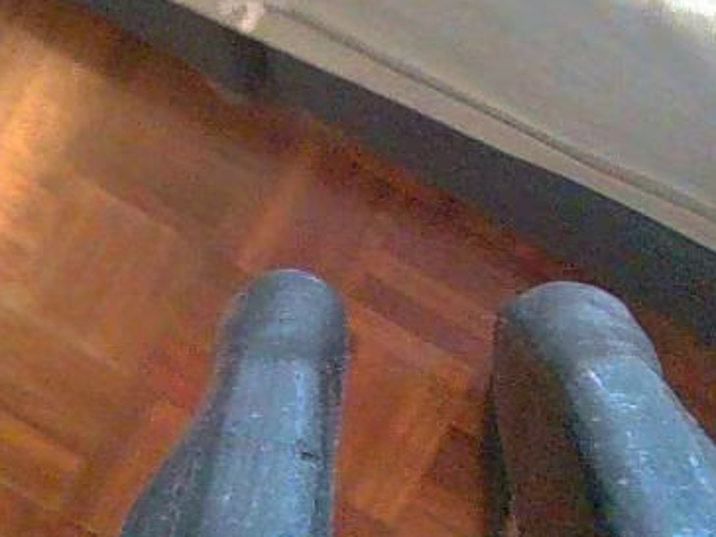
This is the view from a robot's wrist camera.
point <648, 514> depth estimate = 0.059 metres
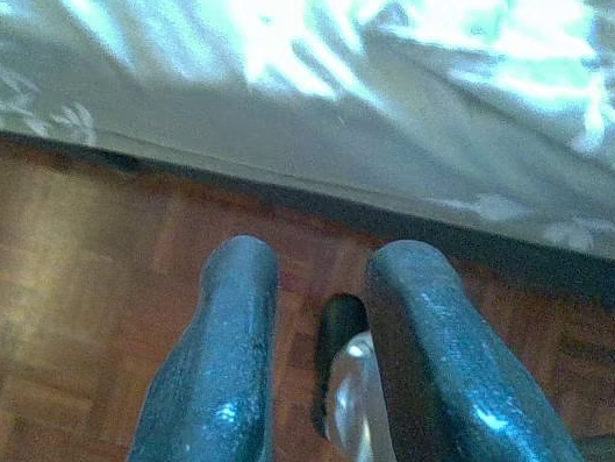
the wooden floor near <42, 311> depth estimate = 0.644 metres
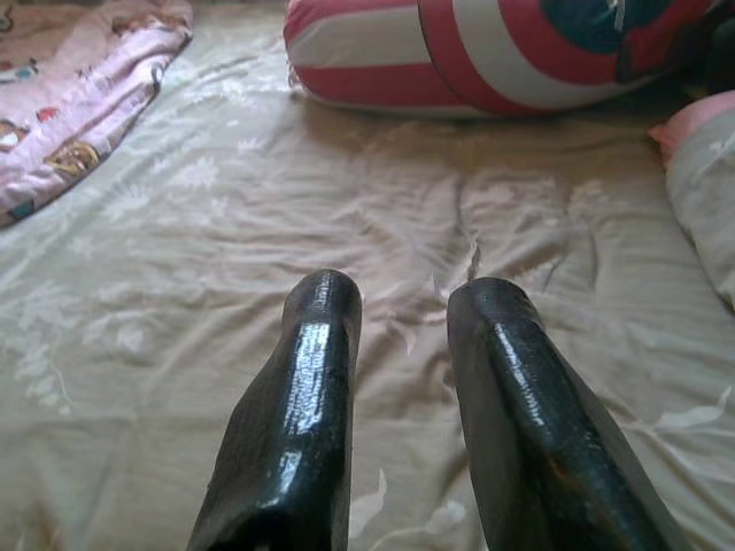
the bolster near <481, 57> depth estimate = 0.632 metres
